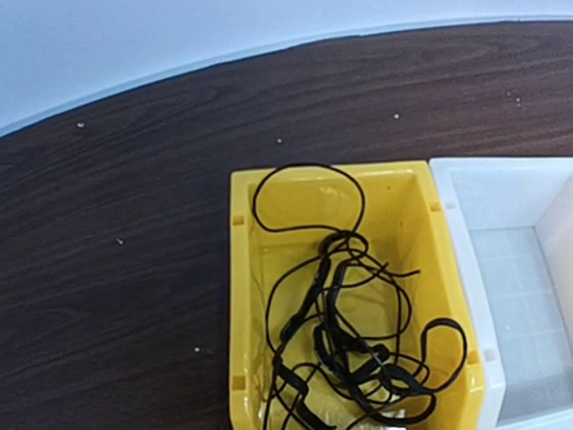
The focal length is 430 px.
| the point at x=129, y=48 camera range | 42.6 cm |
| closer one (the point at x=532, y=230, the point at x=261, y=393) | the point at x=261, y=393 |
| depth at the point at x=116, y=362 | 27.3 cm |
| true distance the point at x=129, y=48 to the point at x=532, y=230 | 42.8 cm |
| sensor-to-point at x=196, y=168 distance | 36.3 cm |
